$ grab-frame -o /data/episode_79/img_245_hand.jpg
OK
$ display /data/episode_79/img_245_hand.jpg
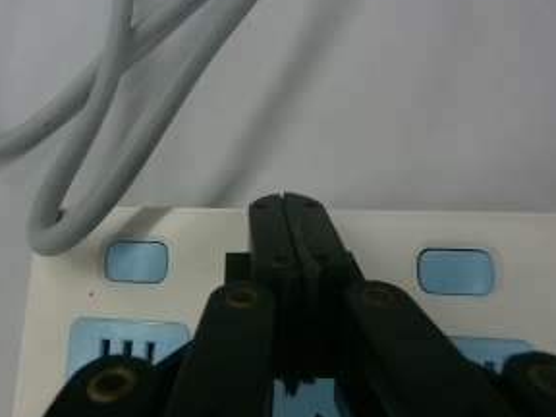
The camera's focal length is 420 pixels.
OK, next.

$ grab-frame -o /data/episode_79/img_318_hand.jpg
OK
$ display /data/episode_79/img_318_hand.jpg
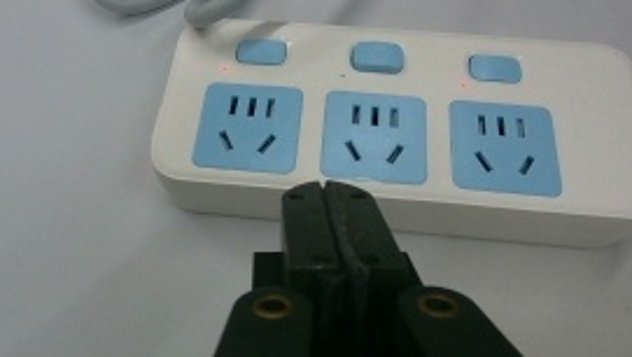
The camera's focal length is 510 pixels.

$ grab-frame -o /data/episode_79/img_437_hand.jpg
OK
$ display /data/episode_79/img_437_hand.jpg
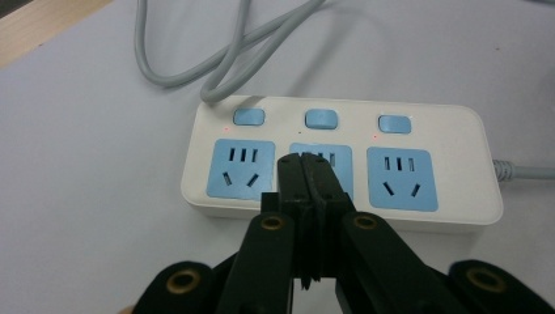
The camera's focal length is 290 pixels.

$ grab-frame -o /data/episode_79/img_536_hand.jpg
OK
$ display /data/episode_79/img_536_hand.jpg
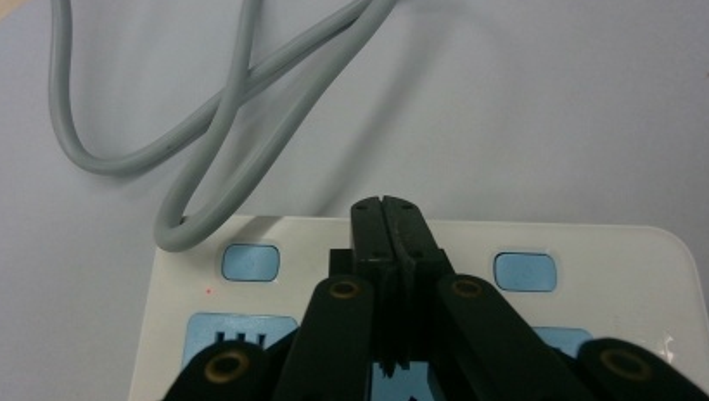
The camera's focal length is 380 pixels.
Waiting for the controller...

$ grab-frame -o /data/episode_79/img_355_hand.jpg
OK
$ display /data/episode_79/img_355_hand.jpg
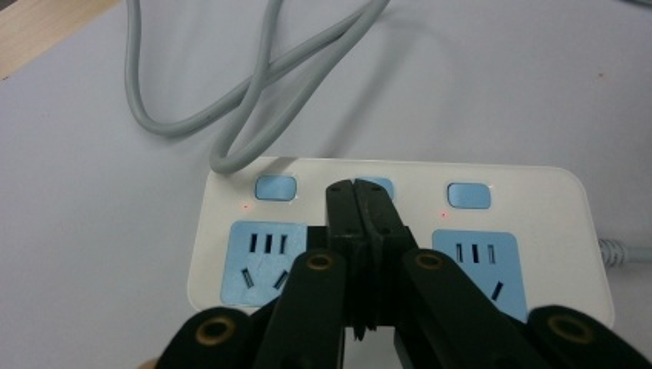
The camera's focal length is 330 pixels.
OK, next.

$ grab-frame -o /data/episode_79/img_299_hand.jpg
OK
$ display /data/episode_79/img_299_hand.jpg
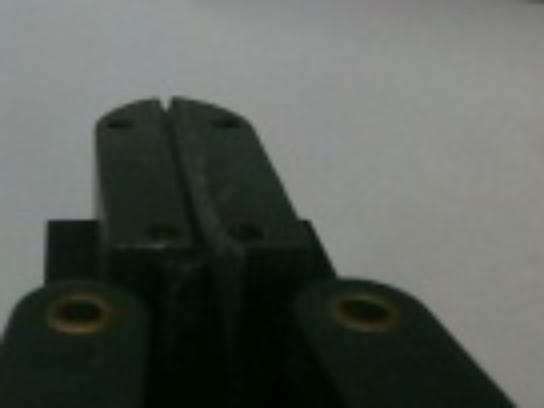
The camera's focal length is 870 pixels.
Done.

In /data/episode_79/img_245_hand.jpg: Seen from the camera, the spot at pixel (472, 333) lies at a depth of 107 millimeters.
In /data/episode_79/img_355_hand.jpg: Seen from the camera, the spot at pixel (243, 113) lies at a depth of 175 millimeters.
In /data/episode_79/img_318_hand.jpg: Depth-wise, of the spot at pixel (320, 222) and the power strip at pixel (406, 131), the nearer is the spot at pixel (320, 222).
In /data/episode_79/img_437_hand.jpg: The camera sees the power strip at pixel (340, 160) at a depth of 156 millimeters.
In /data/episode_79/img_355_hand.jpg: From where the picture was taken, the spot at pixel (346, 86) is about 206 millimeters away.
